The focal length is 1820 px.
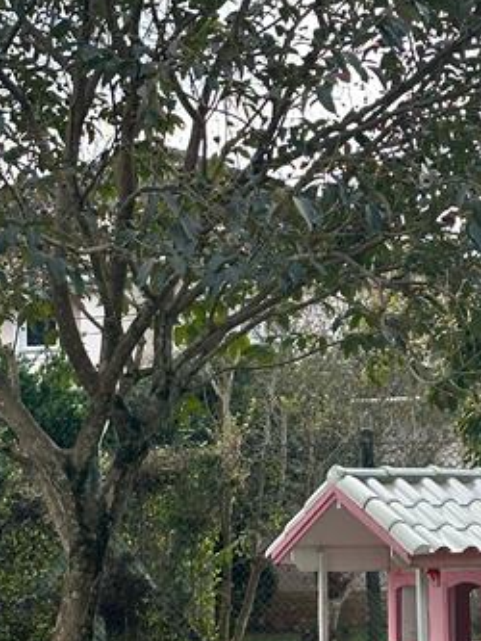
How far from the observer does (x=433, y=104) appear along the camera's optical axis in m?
12.3

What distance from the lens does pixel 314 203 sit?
35.2ft

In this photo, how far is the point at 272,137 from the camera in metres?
12.1

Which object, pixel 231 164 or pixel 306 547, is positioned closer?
pixel 231 164

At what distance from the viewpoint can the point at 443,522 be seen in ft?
48.7

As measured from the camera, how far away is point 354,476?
50.8 ft

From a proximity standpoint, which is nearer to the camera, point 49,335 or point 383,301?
point 383,301

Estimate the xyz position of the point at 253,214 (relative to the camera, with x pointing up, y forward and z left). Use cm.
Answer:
(61, 1058, -7)

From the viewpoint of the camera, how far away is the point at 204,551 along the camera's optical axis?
22.7 metres

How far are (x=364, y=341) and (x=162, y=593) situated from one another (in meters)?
9.43

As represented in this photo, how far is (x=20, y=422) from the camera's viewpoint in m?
12.6

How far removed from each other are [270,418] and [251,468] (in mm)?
799

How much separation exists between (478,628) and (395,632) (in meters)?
1.99

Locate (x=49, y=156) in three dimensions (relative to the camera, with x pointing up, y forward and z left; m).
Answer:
(1.04, 11.72, 1.22)

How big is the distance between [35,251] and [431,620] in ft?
21.9

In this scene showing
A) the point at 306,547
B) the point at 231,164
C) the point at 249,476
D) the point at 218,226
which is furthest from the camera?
the point at 249,476

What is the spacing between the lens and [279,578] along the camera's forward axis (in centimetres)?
2421

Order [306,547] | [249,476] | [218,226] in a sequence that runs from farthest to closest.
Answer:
[249,476] → [306,547] → [218,226]

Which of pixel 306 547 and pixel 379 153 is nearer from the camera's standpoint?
pixel 379 153

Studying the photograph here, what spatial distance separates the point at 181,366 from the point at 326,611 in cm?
419

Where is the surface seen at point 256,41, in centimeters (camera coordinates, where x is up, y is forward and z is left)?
(182, 1202, -11)

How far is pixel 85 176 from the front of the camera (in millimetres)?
11811

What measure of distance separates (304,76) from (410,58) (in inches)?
32.5
